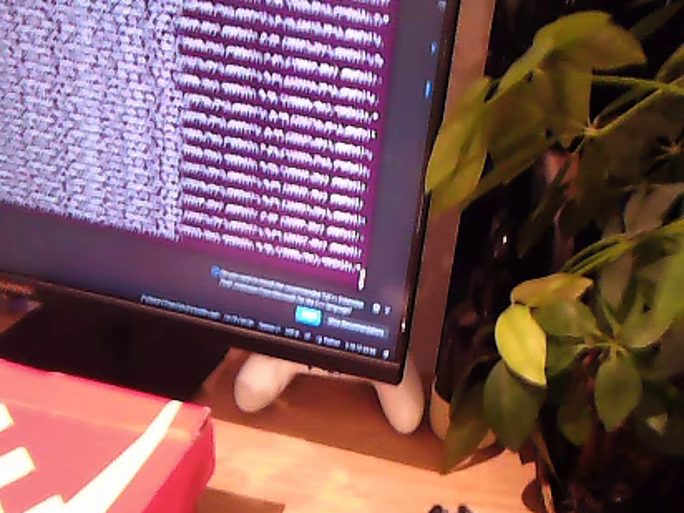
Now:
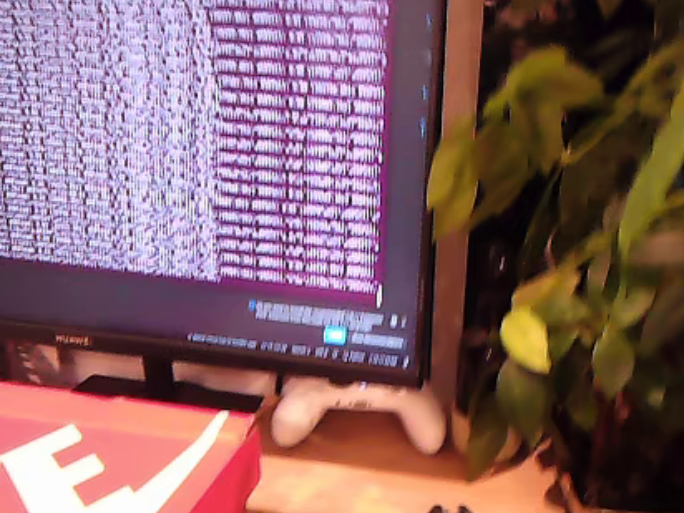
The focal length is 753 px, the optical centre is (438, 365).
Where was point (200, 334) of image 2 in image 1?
[154, 297]
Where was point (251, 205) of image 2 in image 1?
[221, 159]
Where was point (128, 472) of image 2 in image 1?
[62, 472]
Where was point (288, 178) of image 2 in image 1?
[265, 134]
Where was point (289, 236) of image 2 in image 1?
[264, 201]
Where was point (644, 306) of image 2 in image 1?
[661, 330]
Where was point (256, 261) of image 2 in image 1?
[223, 226]
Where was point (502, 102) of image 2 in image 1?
[524, 70]
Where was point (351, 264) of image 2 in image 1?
[332, 241]
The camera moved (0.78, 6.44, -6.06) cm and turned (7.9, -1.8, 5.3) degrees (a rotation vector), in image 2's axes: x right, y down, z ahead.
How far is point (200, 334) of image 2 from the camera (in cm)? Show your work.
Same point in image 1: (154, 297)
Lens distortion: small
Without the rotation = (154, 297) rotated by (-7.9, 1.8, -5.3) degrees = (181, 426)
Parallax in y = 426 - 334 = 92 px
Pixels from centre = 426 - 365 = 61 px
Depth = (focal length × move down - pixels from centre × move ahead) / parallax = (753 × 6.44 - 61 × (-6.06)) / 92 = (4849.32 - (-369.66)) / 92 = 5218.98 / 92 = 56.7 cm
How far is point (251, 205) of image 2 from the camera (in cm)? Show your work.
Same point in image 1: (221, 159)
Lens distortion: small
Without the rotation = (221, 159) rotated by (-7.9, 1.8, -5.3) degrees = (239, 287)
Parallax in y = 287 - 205 = 82 px
Pixels from centre = 287 - 365 = -78 px
Depth = (focal length × move down - pixels from centre × move ahead) / parallax = (753 × 6.44 - (-78) × (-6.06)) / 82 = (4849.32 - 472.68) / 82 = 4376.64 / 82 = 53.4 cm
